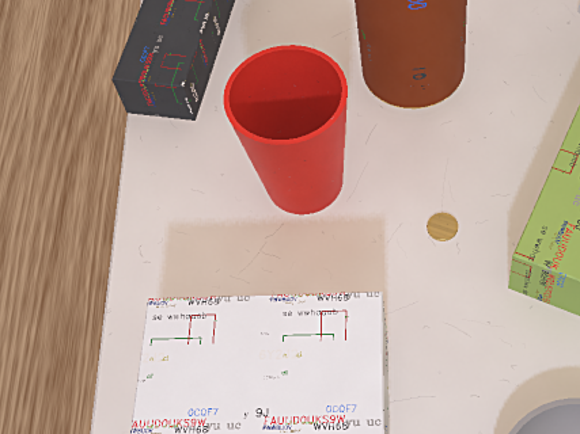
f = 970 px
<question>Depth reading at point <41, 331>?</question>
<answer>151.2 cm</answer>
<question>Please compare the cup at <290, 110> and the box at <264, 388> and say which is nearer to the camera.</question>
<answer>The box</answer>
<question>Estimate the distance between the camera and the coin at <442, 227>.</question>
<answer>56.1 cm</answer>
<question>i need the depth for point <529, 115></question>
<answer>59.4 cm</answer>
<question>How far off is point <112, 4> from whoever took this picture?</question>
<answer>183.7 cm</answer>
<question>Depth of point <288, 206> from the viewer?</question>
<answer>57.3 cm</answer>
